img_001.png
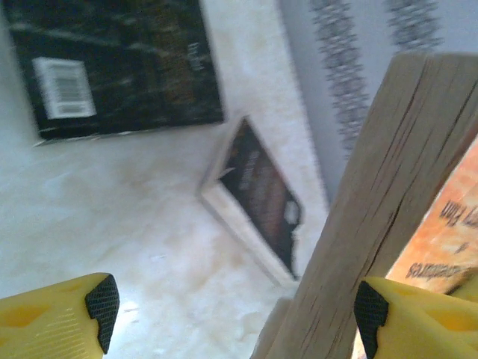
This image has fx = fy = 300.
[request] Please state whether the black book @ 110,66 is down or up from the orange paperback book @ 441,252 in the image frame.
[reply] Up
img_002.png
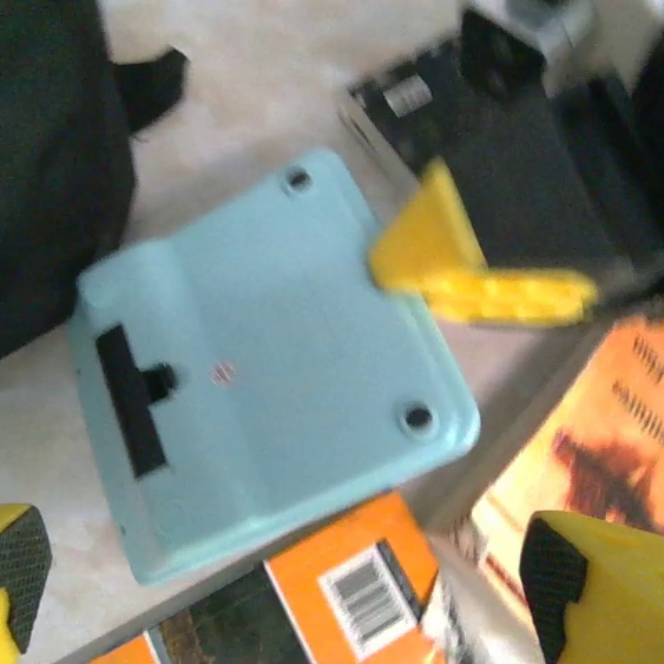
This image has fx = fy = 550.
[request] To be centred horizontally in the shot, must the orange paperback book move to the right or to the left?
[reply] Left
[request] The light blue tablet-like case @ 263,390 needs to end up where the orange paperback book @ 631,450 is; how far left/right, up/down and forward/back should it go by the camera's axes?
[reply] Right: 158 mm, down: 32 mm and forward: 61 mm
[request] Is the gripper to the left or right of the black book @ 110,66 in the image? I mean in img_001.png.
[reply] Right
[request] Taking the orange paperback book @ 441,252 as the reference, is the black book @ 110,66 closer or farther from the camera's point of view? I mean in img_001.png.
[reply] Farther
